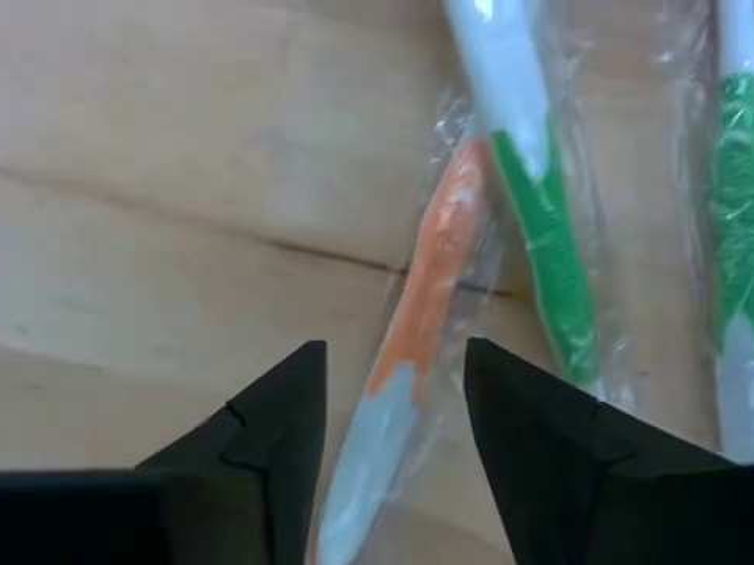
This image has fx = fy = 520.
The estimated depth of the plastic-wrapped orange-handled toothbrush at pixel 373,449 from the camera is 0.13 m.
In the tool frame, the up-or-down offset from the tool line to the plastic-wrapped orange-handled toothbrush at pixel 373,449 is 0.03 m down.
